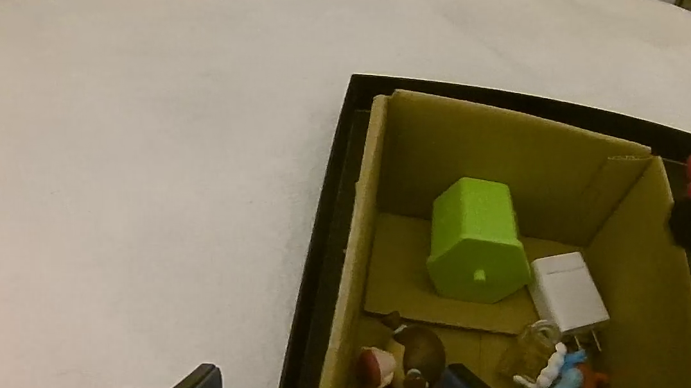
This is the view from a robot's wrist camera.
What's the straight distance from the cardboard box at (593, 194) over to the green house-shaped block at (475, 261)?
Roughly 8.1 cm in a straight line.
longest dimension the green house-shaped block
6.3 cm or so.
